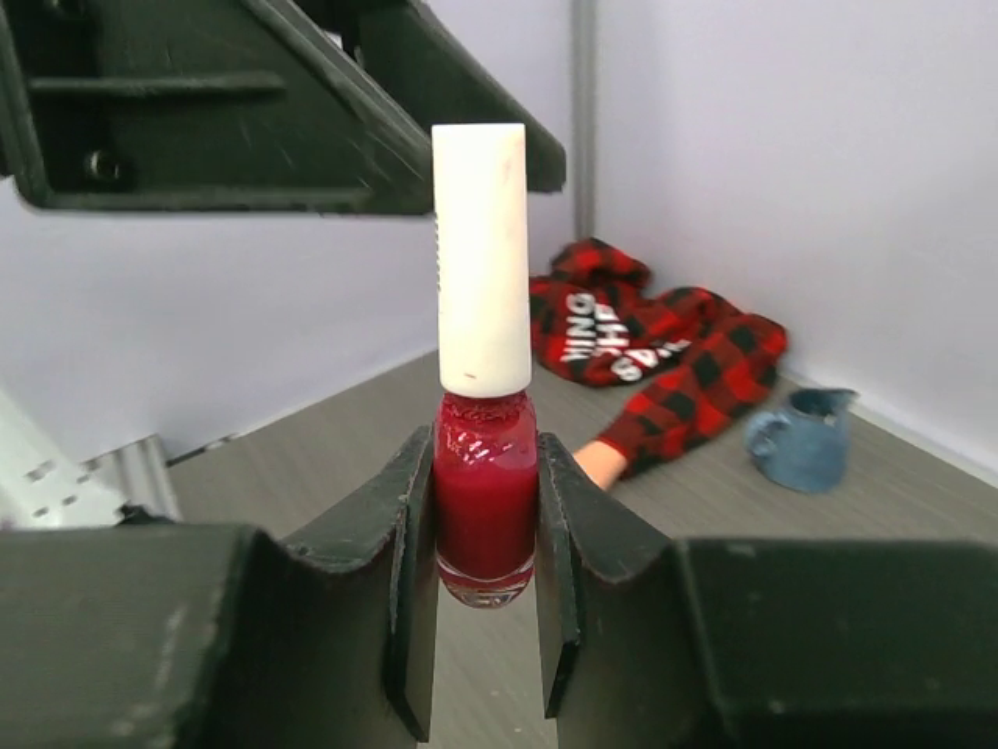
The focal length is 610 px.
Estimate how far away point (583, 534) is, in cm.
8.4
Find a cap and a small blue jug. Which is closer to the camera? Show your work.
Cap: pixel (479, 159), depth ≈ 9.2 cm
Small blue jug: pixel (796, 443), depth ≈ 61.1 cm
Comparison: 9.2 < 61.1
Closer to the camera: cap
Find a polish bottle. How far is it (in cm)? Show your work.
Location: (487, 422)
Endpoints: (440, 365), (530, 365)
Apparent size = 530 - 440 = 90 px
Physical size ≈ 1.6 cm
Depth = focal length · physical size / apparent size = 610 · 1.6 / 90 = 10.8 cm
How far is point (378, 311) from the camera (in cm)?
90.1
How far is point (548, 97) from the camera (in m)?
0.890
